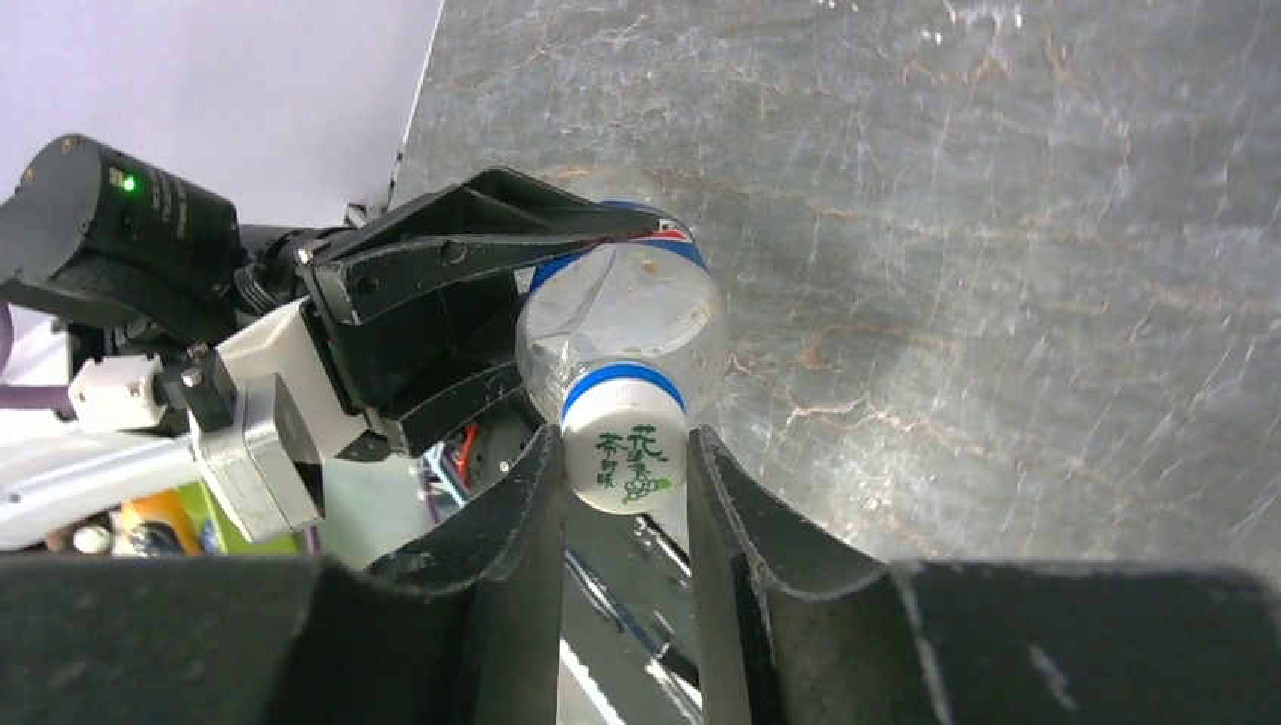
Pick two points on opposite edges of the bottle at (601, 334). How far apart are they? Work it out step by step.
Real size ≈ 6.4 cm
Edge pixels: (525, 307), (720, 376)
Size in pixels = √((720 - 525)² + (376 - 307)²) = 207 px
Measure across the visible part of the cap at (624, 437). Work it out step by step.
Real size ≈ 3.5 cm
Edge pixels: (624, 363), (624, 512)
Size in pixels = 512 - 363 = 149 px
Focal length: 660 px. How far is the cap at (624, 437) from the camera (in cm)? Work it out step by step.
Distance = focal length × real size / size in pixels = 660 × 3.5 / 149 = 15.5 cm
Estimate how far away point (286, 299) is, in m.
0.27
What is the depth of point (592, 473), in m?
0.15
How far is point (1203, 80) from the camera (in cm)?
22.1
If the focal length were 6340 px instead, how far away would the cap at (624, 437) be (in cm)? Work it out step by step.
Distance = focal length × real size / size in pixels = 6340 × 3.5 / 149 = 148.9 cm
